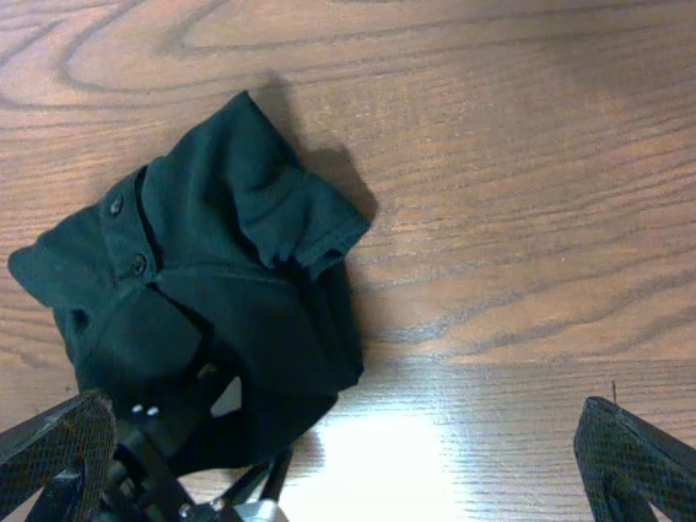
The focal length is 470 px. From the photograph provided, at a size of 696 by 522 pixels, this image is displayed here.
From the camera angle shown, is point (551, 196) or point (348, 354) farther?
point (348, 354)

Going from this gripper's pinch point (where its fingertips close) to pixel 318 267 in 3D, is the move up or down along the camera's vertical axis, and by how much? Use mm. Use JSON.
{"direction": "up", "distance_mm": 30}

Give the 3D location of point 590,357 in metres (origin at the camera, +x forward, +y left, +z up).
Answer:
(0.275, -0.142, -0.056)

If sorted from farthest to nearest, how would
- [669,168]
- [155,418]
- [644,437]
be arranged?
[669,168]
[155,418]
[644,437]

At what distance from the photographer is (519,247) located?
0.287 m

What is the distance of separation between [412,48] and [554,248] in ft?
0.513

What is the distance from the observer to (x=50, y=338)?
15.13 inches

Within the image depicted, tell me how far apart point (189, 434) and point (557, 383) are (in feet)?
0.698

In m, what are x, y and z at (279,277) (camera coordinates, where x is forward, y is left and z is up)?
(0.289, 0.042, -0.010)

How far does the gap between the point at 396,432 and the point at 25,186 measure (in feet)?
1.191

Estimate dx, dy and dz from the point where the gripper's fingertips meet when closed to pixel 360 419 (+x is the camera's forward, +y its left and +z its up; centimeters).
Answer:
(21.7, -0.9, -7.1)

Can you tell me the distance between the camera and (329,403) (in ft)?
0.973

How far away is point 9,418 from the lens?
1.298 ft

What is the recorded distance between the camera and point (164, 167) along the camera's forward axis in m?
0.293

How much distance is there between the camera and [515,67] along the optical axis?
0.288 meters

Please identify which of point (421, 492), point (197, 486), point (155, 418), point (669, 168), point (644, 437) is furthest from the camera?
point (197, 486)

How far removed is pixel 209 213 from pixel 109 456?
0.207 m

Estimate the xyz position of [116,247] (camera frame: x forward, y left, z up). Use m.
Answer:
(0.293, 0.145, 0.009)

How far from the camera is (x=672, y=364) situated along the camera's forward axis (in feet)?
0.864

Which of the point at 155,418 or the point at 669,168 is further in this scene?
the point at 669,168

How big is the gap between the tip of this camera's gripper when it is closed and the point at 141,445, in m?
0.173

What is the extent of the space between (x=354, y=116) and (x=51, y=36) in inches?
10.96

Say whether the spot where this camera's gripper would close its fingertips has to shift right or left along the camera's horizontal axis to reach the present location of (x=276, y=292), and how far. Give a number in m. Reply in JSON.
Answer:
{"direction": "left", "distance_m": 0.043}

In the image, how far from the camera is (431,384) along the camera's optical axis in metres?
0.300

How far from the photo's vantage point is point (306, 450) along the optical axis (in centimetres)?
32.2

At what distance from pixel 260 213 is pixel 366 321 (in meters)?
0.098

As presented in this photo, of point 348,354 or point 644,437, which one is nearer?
point 644,437
